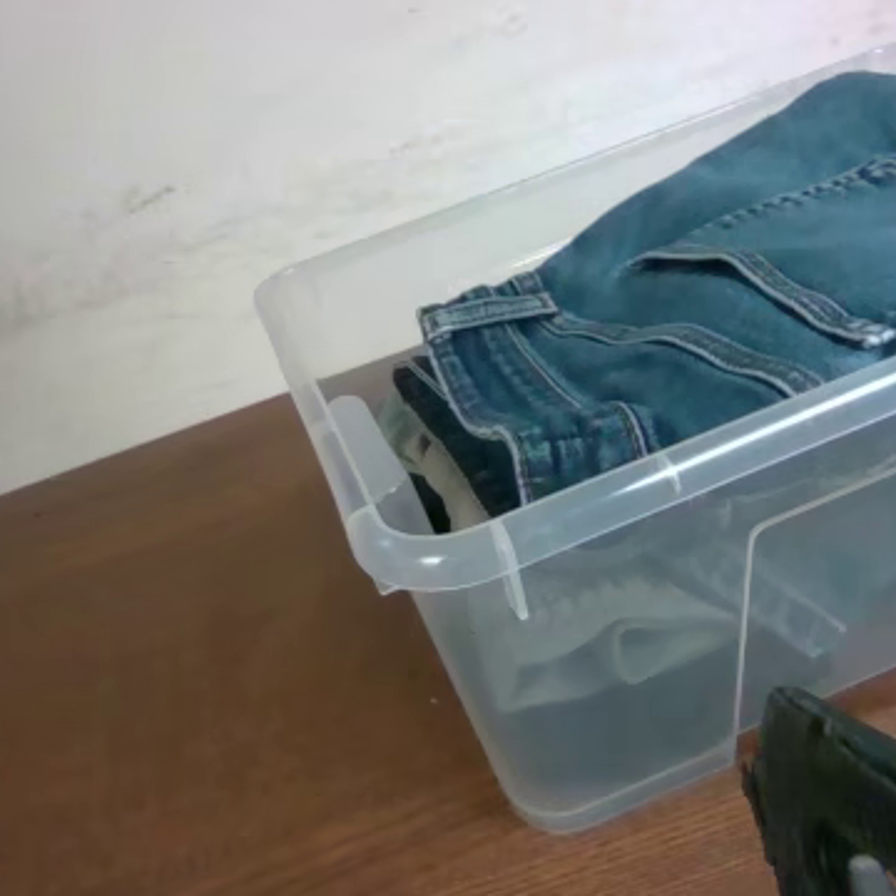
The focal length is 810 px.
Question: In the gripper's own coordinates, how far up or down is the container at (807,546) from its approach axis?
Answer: Down by 5.1 cm

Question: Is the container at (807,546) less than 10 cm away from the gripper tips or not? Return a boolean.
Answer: False

